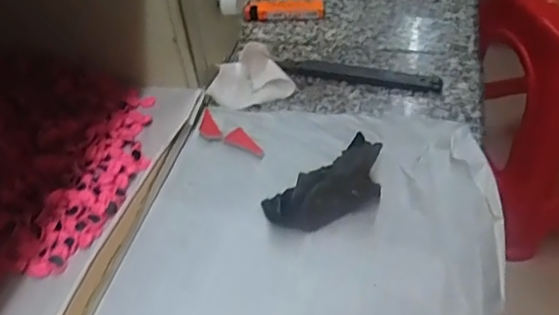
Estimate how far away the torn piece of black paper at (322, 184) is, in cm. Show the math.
Opposite edges: (271, 222), (382, 144)
Actual span ≈ 9.1 cm
Span in the image = √((382 − 271)² + (222 − 144)²) = 136 px
Focal length ≈ 580 px
Depth = focal length × actual span / span in the image = 580 × 9.1 / 136 = 38.8 cm
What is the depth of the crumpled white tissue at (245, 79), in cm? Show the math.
Opposite edges: (207, 94), (267, 48)
Actual span ≈ 6.3 cm
Span in the image = √((267 − 207)² + (94 − 48)²) = 76 px
Depth = focal length × actual span / span in the image = 580 × 6.3 / 76 = 48.1 cm
